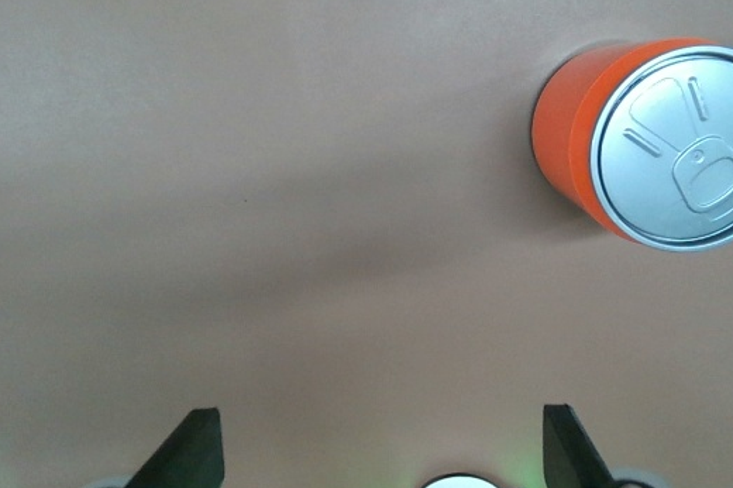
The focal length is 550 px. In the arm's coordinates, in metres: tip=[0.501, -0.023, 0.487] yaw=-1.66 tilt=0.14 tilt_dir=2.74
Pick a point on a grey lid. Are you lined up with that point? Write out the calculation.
Grey lid: pixel (695, 136)
Going straight down, the gripper lands at: (423, 164)
Error right in the image ≈ 0.218 m
Error up in the image ≈ 0.053 m
Image right, in the arm's axes = (cos(yaw), sin(yaw)) = (cos(-1.66), sin(-1.66)) = (-0.089, -0.996)
Image up, in the arm's axes = (-sin(yaw), cos(yaw)) = (0.996, -0.089)
Move = error right * image right + error up * image up = 0.218 * (-0.089, -0.996) + 0.053 * (0.996, -0.089) = (0.033, -0.222) m
Goal = tip + move = (0.501, -0.023) + (0.033, -0.222) = (0.534, -0.245) m
Length of the move = sqrt(0.033^2 + (-0.222)^2) = 0.224 m
Lined up (within 0.02 m)? 0.224 >= 0.02, so no
